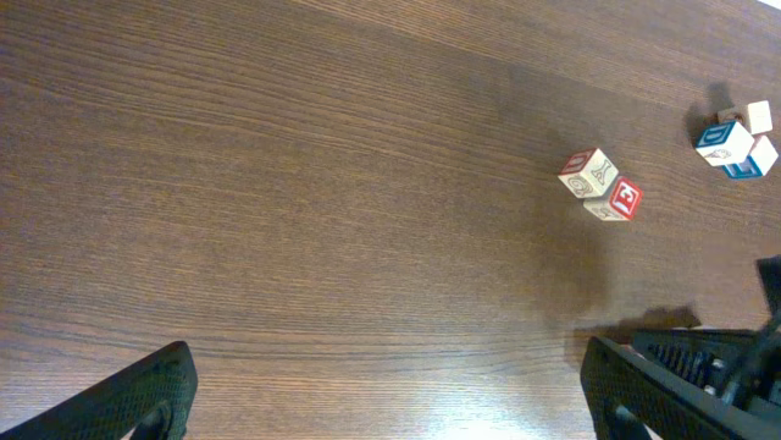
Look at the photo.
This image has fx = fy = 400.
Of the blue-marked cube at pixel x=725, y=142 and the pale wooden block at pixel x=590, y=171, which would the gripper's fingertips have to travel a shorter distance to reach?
pale wooden block
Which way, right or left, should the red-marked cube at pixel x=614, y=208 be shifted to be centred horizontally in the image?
left
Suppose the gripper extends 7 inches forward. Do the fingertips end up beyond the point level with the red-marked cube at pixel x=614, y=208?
nope
